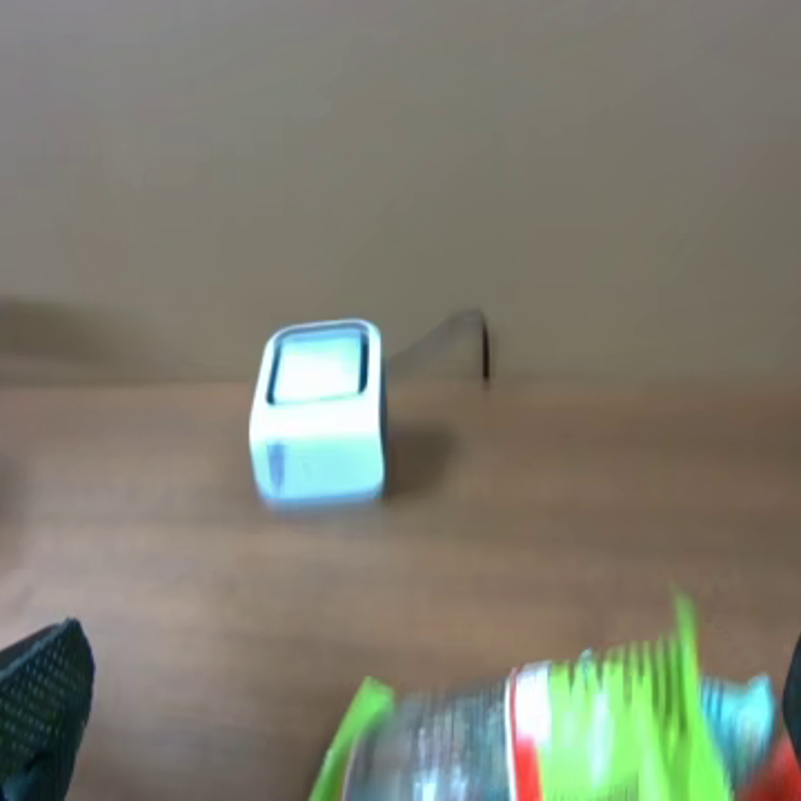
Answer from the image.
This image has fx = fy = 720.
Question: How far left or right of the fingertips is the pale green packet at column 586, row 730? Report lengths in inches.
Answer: For the fingers to line up with the pale green packet at column 586, row 730, the hand should shift 1.9 inches to the right.

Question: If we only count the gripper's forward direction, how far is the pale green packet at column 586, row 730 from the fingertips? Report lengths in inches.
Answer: The forward distance from the fingertips along the tool axis to the pale green packet at column 586, row 730 is 3.7 inches.

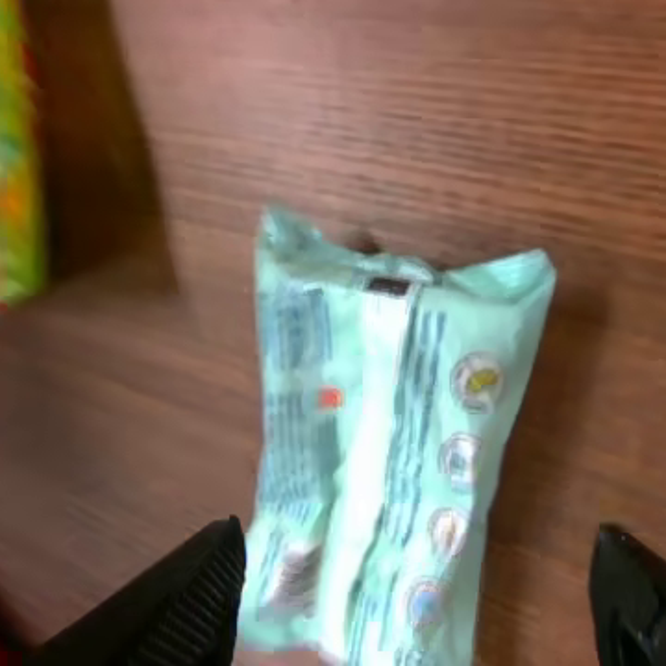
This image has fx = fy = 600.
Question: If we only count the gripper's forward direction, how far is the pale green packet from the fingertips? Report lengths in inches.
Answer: The forward distance from the fingertips along the tool axis to the pale green packet is 2.0 inches.

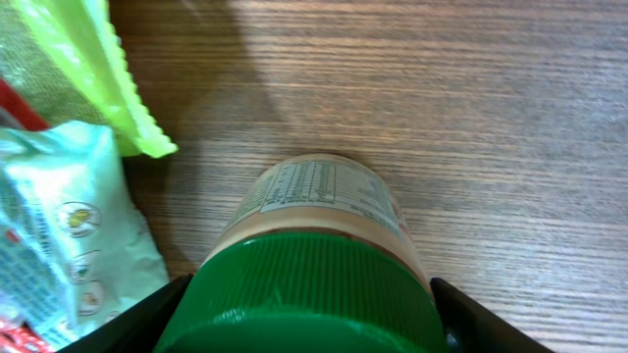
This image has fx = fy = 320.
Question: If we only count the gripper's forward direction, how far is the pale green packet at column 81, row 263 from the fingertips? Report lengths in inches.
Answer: The forward distance from the fingertips along the tool axis to the pale green packet at column 81, row 263 is 0.6 inches.

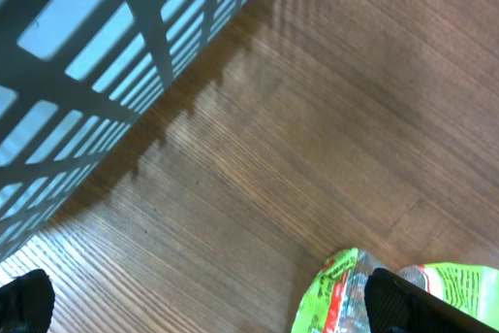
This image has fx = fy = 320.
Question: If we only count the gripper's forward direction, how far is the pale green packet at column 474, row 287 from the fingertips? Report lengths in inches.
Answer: The forward distance from the fingertips along the tool axis to the pale green packet at column 474, row 287 is 5.0 inches.

